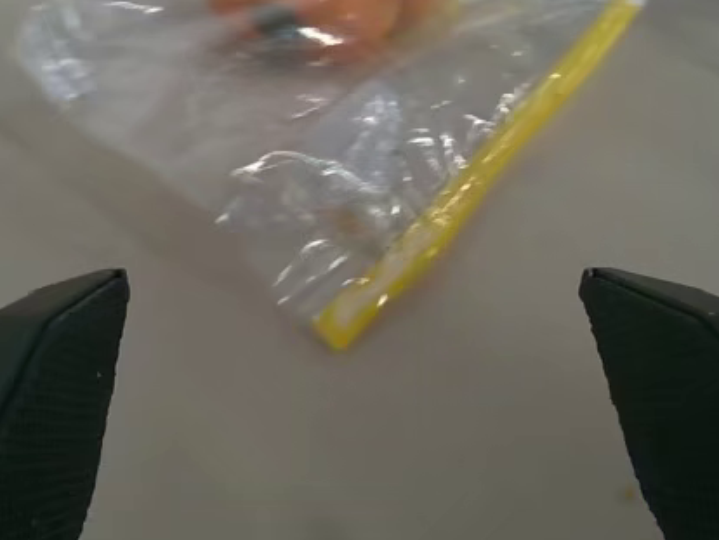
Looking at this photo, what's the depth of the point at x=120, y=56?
239 mm
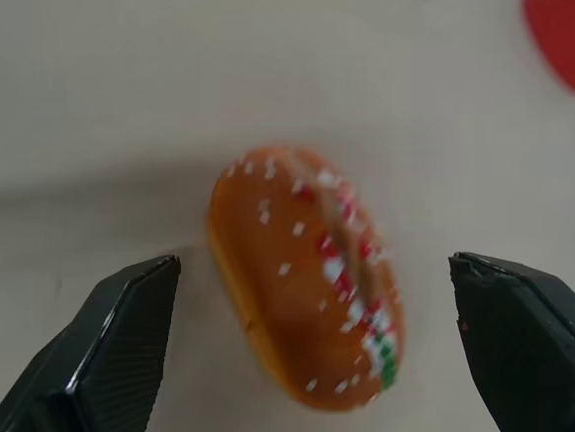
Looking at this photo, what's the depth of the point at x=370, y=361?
102 mm
